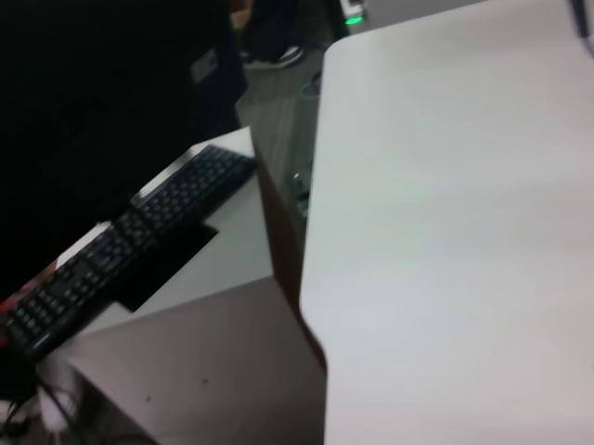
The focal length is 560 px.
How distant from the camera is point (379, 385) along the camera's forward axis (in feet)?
1.127

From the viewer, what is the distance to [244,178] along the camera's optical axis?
33.75 inches

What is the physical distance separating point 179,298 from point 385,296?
0.418m

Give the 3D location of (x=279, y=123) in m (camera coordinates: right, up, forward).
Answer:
(-0.077, 0.348, 1.910)

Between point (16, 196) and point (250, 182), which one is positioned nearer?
point (16, 196)

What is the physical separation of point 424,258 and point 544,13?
0.322 metres

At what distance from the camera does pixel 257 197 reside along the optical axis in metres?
0.834

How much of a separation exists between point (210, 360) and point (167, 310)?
13.9 centimetres

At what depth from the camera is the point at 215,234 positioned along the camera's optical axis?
2.628 ft

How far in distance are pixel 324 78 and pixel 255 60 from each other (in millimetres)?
1760

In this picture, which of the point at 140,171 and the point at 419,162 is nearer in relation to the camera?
the point at 419,162

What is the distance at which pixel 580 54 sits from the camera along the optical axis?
0.500 metres

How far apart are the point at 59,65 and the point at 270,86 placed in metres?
1.549

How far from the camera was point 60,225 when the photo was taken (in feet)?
2.272

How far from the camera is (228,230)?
80.1cm

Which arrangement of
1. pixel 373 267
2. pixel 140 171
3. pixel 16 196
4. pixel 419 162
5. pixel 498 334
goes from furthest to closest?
1. pixel 140 171
2. pixel 16 196
3. pixel 419 162
4. pixel 373 267
5. pixel 498 334

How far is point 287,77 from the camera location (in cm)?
210.8

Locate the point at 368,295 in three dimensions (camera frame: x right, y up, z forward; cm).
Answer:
(4.6, -4.8, 39.2)

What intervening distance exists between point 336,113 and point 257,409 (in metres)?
0.599

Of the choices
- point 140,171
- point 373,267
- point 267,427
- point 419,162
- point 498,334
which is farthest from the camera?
point 267,427

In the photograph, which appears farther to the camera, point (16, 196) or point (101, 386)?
point (101, 386)

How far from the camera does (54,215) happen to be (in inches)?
26.74

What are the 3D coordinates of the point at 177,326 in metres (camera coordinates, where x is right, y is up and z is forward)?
(-0.169, -0.137, 0.767)
